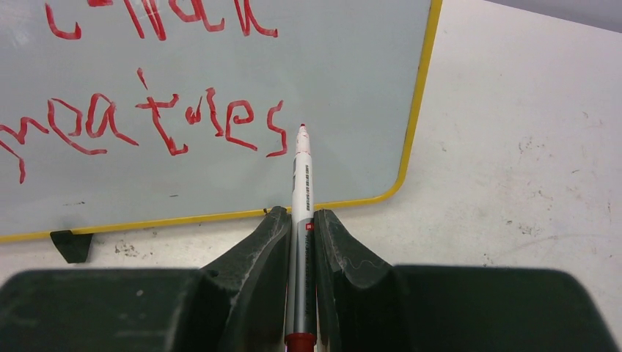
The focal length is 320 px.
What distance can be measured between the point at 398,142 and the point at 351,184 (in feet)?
0.156

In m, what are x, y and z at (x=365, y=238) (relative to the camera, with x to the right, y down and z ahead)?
(0.047, 0.053, 0.266)

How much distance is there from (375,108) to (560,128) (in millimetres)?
252

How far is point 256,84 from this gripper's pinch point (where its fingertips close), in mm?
86

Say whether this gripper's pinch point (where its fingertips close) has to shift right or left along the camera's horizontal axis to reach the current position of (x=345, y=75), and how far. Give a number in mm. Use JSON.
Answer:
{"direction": "right", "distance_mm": 25}

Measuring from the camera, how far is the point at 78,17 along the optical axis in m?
0.155

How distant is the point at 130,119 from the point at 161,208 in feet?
0.246

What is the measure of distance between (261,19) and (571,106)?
0.363 metres

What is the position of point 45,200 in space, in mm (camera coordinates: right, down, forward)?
(-185, 18, 221)

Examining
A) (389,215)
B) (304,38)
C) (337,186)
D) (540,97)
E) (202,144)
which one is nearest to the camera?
(304,38)

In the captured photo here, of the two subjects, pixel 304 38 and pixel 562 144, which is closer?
pixel 304 38

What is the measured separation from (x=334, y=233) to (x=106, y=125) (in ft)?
0.543

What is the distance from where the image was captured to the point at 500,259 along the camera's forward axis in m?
0.260

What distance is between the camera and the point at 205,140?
0.207 metres

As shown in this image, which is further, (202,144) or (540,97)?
(540,97)

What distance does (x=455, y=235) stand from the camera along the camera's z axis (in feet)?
0.883

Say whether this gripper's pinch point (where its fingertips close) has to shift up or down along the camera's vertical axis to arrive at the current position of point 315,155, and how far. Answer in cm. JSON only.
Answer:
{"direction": "up", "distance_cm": 3.2}

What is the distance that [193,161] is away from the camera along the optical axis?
0.708 feet

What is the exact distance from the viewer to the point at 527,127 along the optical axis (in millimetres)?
331

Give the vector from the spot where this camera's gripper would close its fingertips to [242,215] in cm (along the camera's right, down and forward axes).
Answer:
(-5.0, 1.3, 10.4)

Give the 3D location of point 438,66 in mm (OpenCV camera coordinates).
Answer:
(153, -129, 374)

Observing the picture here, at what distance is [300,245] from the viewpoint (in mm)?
120

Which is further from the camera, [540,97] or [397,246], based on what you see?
[540,97]

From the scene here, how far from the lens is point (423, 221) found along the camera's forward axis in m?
0.275

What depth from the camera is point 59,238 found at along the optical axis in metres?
0.233

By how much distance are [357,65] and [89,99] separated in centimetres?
15.6

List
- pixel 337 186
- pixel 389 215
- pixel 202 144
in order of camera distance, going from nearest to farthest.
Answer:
1. pixel 202 144
2. pixel 337 186
3. pixel 389 215
